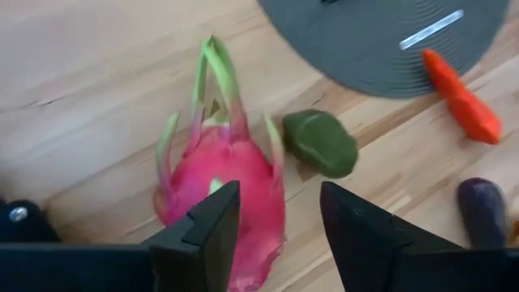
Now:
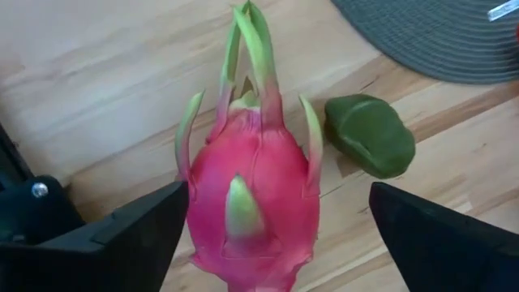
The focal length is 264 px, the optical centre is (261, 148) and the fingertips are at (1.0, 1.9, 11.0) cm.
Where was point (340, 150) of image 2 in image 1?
[299, 158]
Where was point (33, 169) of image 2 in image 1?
[7, 196]
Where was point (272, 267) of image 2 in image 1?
[249, 257]
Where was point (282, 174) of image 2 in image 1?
[251, 178]
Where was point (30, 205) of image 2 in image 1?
[9, 229]
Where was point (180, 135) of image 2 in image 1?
[160, 152]
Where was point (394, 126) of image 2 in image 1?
[340, 134]
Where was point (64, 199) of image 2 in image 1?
[43, 223]
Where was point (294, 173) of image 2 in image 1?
[261, 176]
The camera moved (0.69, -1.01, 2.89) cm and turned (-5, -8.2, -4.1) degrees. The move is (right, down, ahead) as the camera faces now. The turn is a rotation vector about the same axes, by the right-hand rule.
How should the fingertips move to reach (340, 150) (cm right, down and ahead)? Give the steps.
Same point in image 1: (299, 158)
Lens distortion: small
With the camera's turn undone = (299, 158) rotated by (5, 8.2, 4.1) degrees = (339, 139)
Disparity in y = 139 - 150 = -11 px
Pixels from centre = 139 - 148 = -9 px
Depth = (focal length * move down - pixels from centre * move ahead) / disparity = (264 * (-1.01) - (-9) * 2.89) / (-11) = (-266.64 - (-26.01)) / (-11) = -240.63 / (-11) = 21.9 cm
Right of the camera = (x - centre x) * depth / focal length = (340 - 261) * 21.9 / 264 = 6.6 cm
Down from the camera = (y - centre y) * depth / focal length = (150 - 148) * 21.9 / 264 = 0.2 cm
Offset = (right, down, depth) - fingertips = (6.6, 0.2, 21.9) - (1.0, 1.9, 11.0) = (5.6, -1.7, 10.9) cm
If I closed now, would that point be between the fingertips? no
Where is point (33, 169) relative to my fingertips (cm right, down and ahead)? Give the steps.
Same point in image 1: (7, 196)
Lens distortion: small
With the camera's turn undone = (7, 196) rotated by (5, 8.2, 4.1) degrees = (71, 154)
Disparity in x = 71 - 33 = 38 px
Pixels from centre = 71 - 261 = -190 px
Depth = (focal length * move right - pixels from centre * move ahead) / disparity = (264 * 0.69 - (-190) * 2.89) / 38 = (182.16 - (-549.1)) / 38 = 731.26 / 38 = 19.2 cm
Right of the camera: about -16.8 cm
Down from the camera: about 1.6 cm
Offset = (right, down, depth) - fingertips = (-16.8, 1.6, 19.2) - (1.0, 1.9, 11.0) = (-17.8, -0.3, 8.2) cm
If I closed now, would that point be between the fingertips? no
